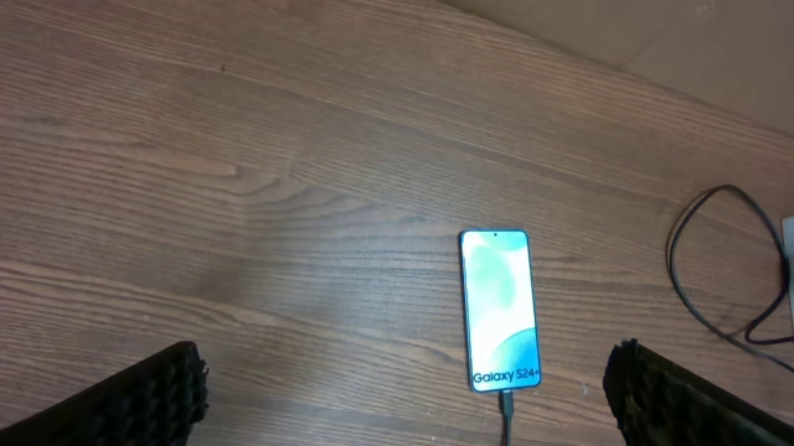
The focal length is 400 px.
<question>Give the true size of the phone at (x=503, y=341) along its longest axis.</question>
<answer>My estimate is 15.8 centimeters.</answer>
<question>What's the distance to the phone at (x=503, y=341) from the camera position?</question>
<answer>I'd estimate 39.8 centimeters.</answer>
